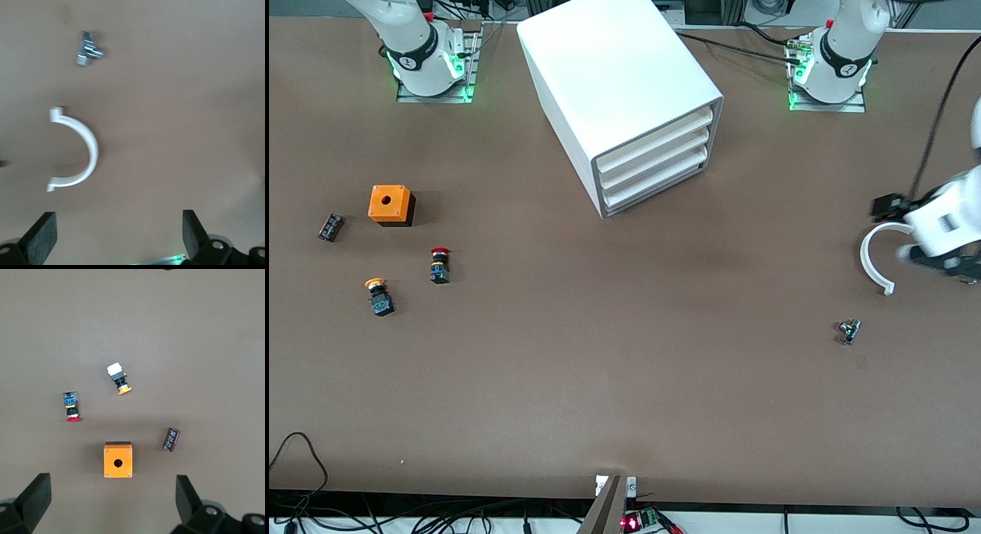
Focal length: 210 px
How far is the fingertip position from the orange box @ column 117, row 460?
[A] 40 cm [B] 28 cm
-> A
